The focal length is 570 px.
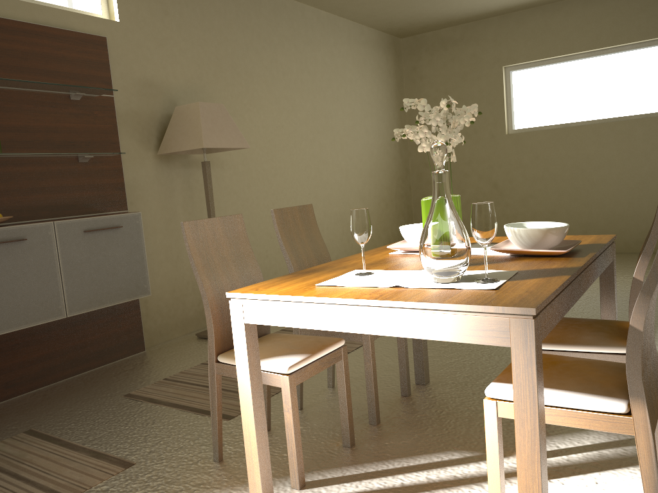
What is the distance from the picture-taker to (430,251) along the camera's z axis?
1.68m

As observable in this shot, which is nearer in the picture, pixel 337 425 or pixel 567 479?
pixel 567 479

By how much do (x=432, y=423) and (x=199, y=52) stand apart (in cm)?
359

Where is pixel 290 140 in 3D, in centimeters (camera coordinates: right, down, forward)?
(-39, -107, 576)

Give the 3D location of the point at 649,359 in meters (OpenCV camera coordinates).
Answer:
(0.91, 0.32, 1.63)

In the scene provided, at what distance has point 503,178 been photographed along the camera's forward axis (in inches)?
289

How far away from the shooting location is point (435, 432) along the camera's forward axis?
98.2 inches

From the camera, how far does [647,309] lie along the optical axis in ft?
4.77

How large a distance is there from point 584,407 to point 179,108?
3.56m

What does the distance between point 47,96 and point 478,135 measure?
211 inches

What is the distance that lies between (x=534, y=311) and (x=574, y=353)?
0.86 m

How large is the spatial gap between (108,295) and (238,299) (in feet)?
6.57

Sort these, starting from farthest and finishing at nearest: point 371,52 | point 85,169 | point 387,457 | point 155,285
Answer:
point 371,52
point 155,285
point 85,169
point 387,457

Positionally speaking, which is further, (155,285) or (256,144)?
(256,144)

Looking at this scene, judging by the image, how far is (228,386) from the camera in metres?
3.30

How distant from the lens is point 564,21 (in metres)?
6.69

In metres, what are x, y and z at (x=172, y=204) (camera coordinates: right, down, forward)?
(-1.23, -0.33, 4.49)

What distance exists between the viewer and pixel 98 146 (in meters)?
3.90

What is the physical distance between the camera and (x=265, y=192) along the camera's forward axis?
543 cm

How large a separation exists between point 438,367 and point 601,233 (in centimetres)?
443

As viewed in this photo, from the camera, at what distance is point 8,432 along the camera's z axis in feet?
9.53

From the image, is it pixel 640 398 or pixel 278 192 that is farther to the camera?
pixel 278 192

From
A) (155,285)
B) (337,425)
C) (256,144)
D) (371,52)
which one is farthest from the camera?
(371,52)
